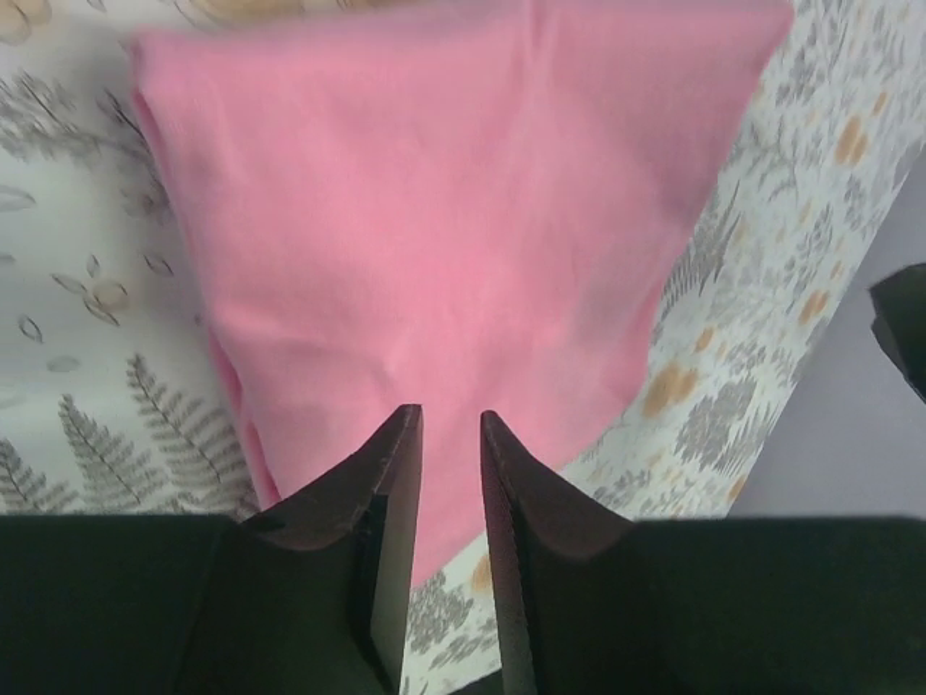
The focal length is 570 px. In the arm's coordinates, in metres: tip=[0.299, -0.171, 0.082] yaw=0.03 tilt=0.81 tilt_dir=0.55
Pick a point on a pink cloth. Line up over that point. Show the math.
Pink cloth: pixel (439, 201)
Spot straight below the gripper: (332, 345)
Offset right in the image ≈ 0.048 m
Offset up in the image ≈ 0.038 m
Image right, in the arm's axes = (cos(yaw), sin(yaw)) = (cos(0.03), sin(0.03)) = (1.000, 0.030)
Image up, in the arm's axes = (-sin(yaw), cos(yaw)) = (-0.030, 1.000)
Move = offset right * image right + offset up * image up = 0.048 * (1.000, 0.030) + 0.038 * (-0.030, 1.000) = (0.047, 0.039) m
Target = tip + move = (0.299, -0.171) + (0.047, 0.039) = (0.346, -0.132) m
Length of the move = sqrt(0.047^2 + 0.039^2) = 0.061 m
Lined up before moving (within 0.02 m)? 0.061 >= 0.02, so no
